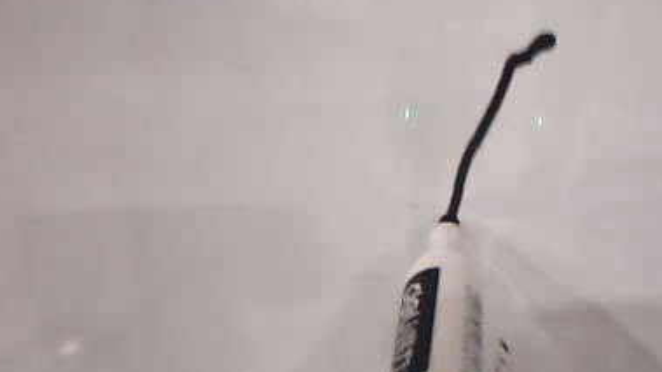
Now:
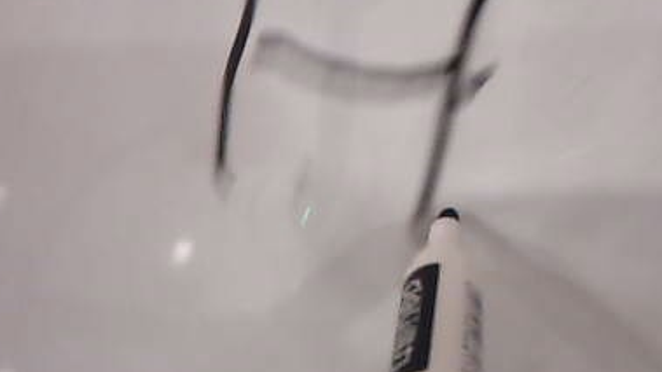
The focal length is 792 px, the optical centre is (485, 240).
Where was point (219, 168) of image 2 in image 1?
hidden
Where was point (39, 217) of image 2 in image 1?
out of view
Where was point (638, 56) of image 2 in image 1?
out of view
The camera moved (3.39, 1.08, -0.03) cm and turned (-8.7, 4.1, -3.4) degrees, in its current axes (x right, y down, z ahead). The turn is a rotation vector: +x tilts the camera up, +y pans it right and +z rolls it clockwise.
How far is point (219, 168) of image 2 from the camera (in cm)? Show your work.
In image 1: hidden, so can't triangulate
Depth ≈ 18.8 cm
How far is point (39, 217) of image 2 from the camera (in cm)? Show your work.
In image 1: out of view, so can't triangulate
Depth ≈ 21.4 cm
